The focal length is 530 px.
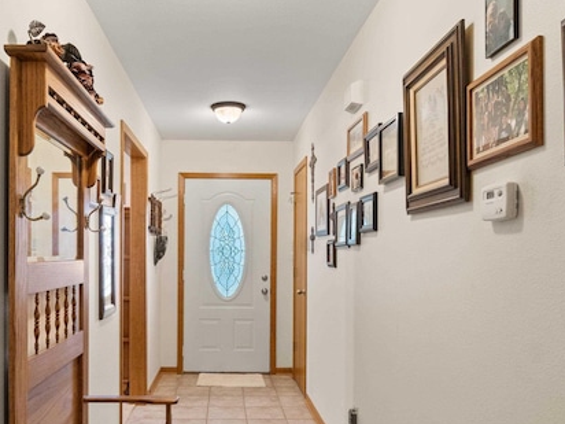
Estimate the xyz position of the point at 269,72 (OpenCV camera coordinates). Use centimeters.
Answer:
(-10, -92, 362)

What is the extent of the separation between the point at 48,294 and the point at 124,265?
110 inches

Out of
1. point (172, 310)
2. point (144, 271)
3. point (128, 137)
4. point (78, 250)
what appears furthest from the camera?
point (172, 310)

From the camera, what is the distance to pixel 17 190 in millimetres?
1500

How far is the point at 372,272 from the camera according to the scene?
2658 millimetres

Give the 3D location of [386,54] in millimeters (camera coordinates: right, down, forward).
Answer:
(464, -715, 2557)

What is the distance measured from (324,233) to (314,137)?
36.7 inches

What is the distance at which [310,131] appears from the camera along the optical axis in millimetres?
4610

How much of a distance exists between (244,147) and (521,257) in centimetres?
460

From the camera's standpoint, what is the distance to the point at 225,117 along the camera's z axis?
4337 mm

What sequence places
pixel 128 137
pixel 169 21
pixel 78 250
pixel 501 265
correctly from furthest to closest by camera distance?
1. pixel 128 137
2. pixel 169 21
3. pixel 78 250
4. pixel 501 265

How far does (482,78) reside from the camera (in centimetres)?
159

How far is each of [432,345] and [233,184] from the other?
13.4 feet

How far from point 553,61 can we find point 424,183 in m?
0.75

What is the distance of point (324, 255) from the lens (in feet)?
12.7

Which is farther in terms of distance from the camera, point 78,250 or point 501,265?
point 78,250

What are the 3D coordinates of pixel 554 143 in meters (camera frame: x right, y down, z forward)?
(0.60, -0.15, 1.26)

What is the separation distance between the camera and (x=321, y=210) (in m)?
4.03

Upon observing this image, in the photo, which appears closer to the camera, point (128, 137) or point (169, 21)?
point (169, 21)

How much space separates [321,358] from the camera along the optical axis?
12.7 feet

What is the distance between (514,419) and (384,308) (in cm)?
109

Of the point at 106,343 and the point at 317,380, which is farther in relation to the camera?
the point at 317,380

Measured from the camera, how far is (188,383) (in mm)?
5075
